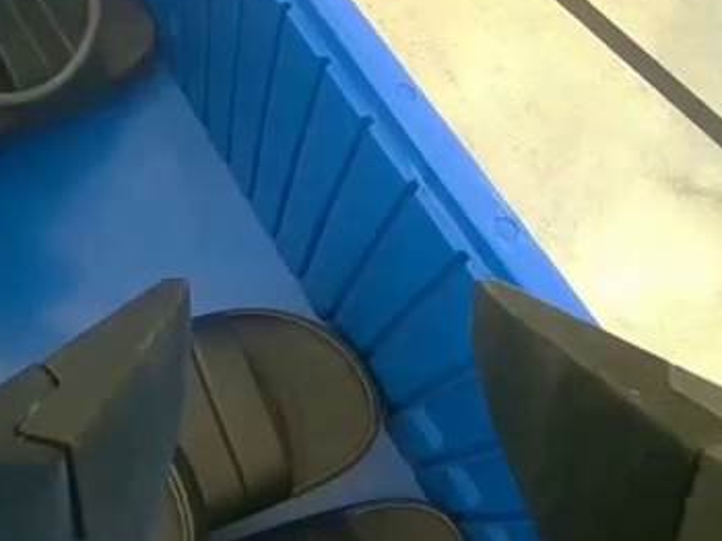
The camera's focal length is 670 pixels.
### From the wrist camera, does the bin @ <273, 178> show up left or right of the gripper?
Hmm, left.

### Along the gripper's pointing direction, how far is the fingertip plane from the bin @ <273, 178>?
Roughly 10.6 in.

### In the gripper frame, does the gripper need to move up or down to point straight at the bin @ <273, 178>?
It's down in the gripper's frame.

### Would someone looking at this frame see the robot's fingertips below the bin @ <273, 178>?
Yes.

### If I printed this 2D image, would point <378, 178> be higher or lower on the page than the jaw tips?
Point <378, 178> is higher in the 2D image.

